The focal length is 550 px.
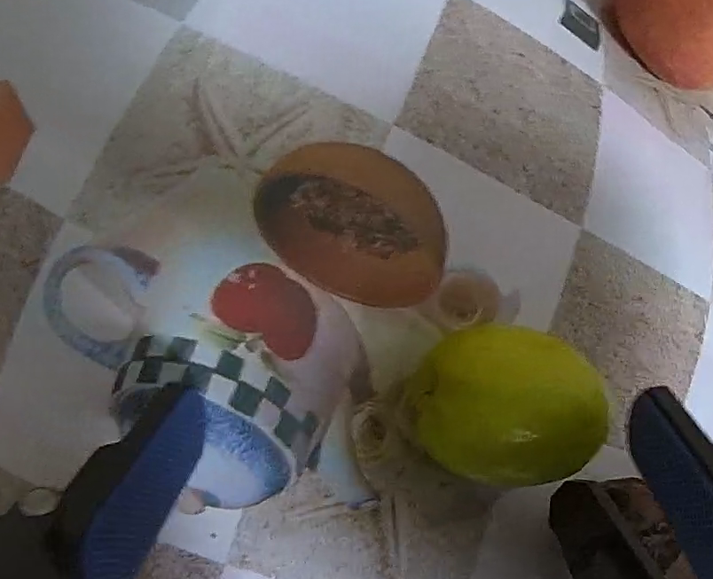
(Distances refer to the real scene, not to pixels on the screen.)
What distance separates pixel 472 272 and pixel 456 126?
0.04 m

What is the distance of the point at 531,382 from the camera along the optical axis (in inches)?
4.27

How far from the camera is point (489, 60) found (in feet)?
0.51

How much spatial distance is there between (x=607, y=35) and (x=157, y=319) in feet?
0.63

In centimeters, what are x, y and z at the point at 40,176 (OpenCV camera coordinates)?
(-7.7, -2.5, 11.4)

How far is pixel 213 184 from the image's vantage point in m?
0.13

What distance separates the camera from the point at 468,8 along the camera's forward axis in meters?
0.16

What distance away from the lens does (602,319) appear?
154mm

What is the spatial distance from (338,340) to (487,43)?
104mm

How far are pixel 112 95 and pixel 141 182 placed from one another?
0.98 inches

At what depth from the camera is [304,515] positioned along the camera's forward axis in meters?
0.12

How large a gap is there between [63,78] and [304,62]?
0.215 feet

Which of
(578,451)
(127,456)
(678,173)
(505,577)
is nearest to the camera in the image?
(127,456)

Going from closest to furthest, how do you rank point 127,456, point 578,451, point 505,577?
point 127,456 < point 578,451 < point 505,577

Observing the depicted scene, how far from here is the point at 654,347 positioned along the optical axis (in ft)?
0.52

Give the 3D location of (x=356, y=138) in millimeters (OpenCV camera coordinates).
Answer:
(0, -39, 139)

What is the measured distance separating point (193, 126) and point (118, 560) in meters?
0.10

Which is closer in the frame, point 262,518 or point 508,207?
point 262,518

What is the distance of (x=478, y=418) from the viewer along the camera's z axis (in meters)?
0.11

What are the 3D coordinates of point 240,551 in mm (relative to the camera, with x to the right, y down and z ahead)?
(-28, 62, 117)

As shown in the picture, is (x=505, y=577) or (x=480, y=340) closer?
(x=480, y=340)

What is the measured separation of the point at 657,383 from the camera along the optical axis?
15.9 centimetres

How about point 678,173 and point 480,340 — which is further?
point 678,173
